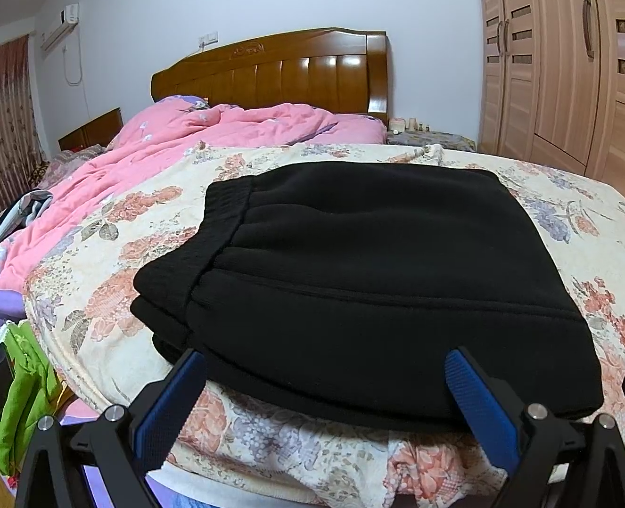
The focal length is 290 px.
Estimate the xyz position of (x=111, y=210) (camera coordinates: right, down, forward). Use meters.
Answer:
(-0.364, -0.083, 0.434)

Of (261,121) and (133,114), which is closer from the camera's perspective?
(261,121)

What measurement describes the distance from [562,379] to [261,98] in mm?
1956

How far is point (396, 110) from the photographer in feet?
5.55

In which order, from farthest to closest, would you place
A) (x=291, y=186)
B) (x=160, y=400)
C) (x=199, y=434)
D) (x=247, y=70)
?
(x=247, y=70) > (x=291, y=186) > (x=199, y=434) > (x=160, y=400)

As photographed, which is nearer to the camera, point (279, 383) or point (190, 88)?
point (279, 383)

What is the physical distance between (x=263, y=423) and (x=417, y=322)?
0.365ft

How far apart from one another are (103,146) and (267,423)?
10.940ft

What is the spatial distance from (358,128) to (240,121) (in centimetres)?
59.5

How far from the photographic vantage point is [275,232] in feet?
0.66

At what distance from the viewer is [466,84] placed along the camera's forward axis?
4.709 feet

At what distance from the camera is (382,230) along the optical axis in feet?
0.66

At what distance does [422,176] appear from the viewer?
25.3 cm

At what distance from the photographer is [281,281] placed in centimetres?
16.0

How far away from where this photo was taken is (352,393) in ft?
0.41

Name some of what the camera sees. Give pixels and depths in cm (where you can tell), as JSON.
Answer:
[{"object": "black fleece pants", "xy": [366, 285], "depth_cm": 15.2}, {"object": "pink quilt", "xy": [177, 144]}, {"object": "floral bedspread", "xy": [611, 252]}]

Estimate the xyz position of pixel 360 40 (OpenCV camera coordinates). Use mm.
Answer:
(268, -1306, 1407)

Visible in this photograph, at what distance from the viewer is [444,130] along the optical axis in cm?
166.9
